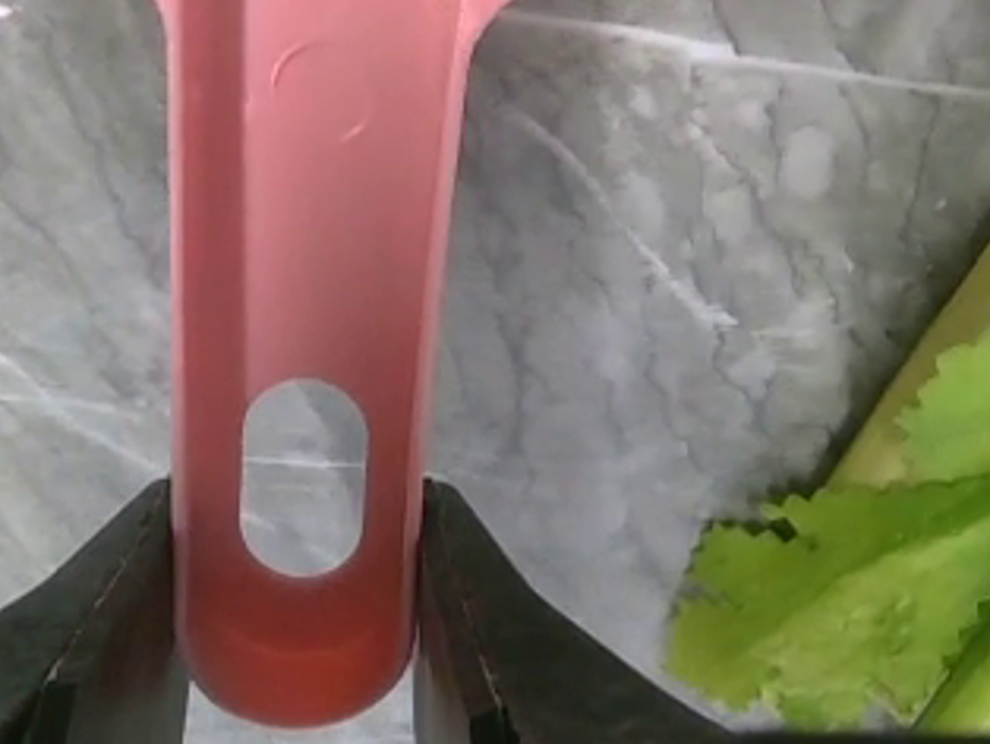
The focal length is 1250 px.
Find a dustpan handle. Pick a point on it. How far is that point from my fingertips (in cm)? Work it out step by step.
Where the fingertips would meet: pixel (301, 513), depth ≈ 14.9 cm
Dustpan handle: pixel (316, 20), depth ≈ 11.3 cm
Ahead = object depth - fingertip depth = 11.3 - 14.9 = -3.6 cm
Right of the fingertips ≈ 0.3 cm
Down from the fingertips ≈ -4.9 cm
Straight-line distance = sqrt(ahead^2 + right^2 + down^2) = sqrt((-3.6)^2 + 0.3^2 + (-4.9)^2) = 6.1 cm
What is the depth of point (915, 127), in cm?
15.7
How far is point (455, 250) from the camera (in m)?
0.173
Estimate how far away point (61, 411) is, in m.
0.196
